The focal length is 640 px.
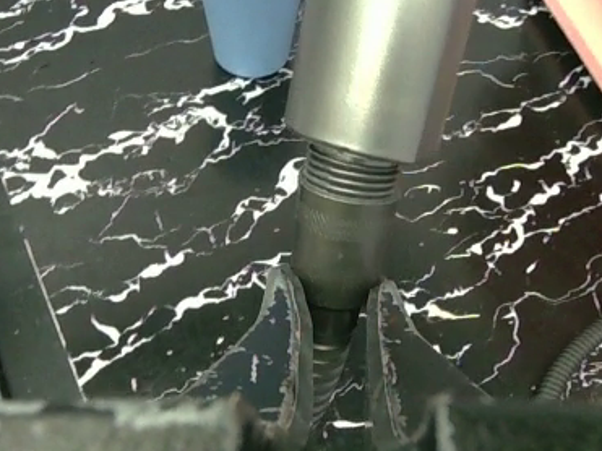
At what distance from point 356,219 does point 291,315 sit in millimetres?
24

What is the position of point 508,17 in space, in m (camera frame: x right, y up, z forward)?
(0.193, 0.194, 0.571)

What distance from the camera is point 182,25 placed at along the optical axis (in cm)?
53.7

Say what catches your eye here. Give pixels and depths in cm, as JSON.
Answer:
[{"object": "hose nut", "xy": [333, 271], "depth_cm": 13.0}, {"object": "table", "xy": [120, 133], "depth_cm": 47.1}]

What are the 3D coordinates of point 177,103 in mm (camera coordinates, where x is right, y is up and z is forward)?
(-93, 94, 490)

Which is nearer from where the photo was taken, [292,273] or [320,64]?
[320,64]

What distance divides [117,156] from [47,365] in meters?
0.153

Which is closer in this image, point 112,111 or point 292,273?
point 292,273

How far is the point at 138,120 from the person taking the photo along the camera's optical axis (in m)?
0.479

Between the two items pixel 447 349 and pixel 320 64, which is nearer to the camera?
pixel 320 64

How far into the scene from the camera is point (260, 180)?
456 millimetres

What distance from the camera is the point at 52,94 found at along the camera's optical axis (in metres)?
0.487

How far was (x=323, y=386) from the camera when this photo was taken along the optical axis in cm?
13.8

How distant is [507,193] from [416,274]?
0.102m

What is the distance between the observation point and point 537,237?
0.442 m

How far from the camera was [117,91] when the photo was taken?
1.616 ft

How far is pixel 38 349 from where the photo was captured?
38.7 cm

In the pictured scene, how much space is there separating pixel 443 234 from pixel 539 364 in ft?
0.351
